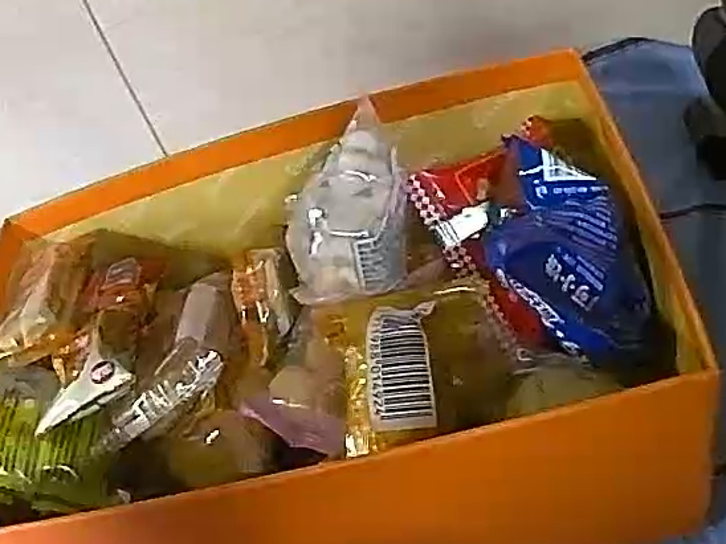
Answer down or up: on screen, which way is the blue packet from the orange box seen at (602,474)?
up

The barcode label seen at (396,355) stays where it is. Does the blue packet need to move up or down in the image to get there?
down

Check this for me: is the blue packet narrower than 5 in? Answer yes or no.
yes

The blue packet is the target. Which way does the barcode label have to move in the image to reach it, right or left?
right

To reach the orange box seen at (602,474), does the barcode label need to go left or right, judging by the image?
right

